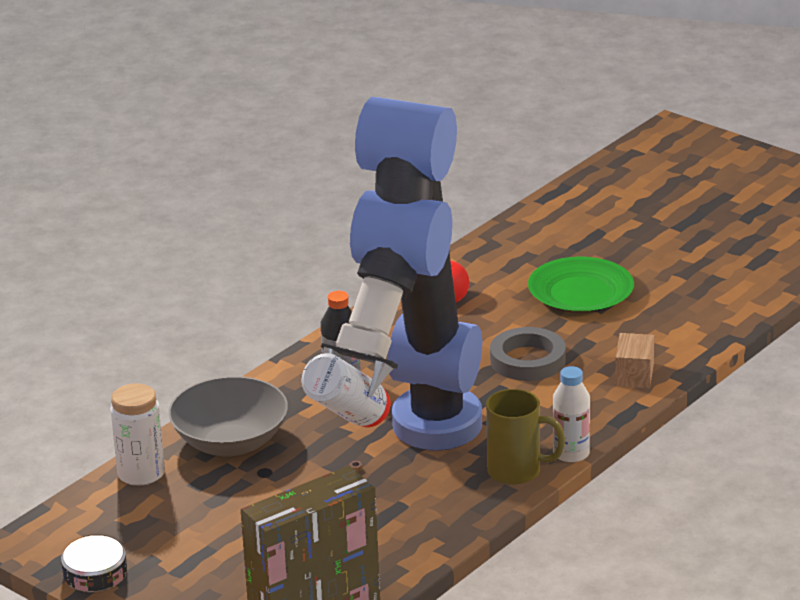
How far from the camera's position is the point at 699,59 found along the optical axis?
21.759 ft

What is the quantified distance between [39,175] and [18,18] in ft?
2.968

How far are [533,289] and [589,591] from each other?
2.995 feet

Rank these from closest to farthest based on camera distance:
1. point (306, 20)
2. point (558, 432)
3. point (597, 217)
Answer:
point (558, 432) < point (597, 217) < point (306, 20)

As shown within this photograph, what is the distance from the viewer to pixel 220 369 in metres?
5.449

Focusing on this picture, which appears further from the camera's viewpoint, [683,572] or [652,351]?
[683,572]

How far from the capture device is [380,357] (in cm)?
337.8

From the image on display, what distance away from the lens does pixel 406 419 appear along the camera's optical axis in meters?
3.715

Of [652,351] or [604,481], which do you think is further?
[604,481]

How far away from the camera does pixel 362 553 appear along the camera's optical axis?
10.918 ft

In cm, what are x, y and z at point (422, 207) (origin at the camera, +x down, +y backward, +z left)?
(-11.9, -337.7, -2.9)

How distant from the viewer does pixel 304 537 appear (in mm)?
3258

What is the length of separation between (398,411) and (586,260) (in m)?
0.533

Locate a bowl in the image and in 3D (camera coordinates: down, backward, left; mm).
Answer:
(228, 414), at (165, -3785, 248)

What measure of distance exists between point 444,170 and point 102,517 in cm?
68.0

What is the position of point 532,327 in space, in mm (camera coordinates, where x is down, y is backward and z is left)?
(41, -3938, -199)

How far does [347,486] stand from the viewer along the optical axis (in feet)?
10.809

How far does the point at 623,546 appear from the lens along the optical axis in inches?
192.04
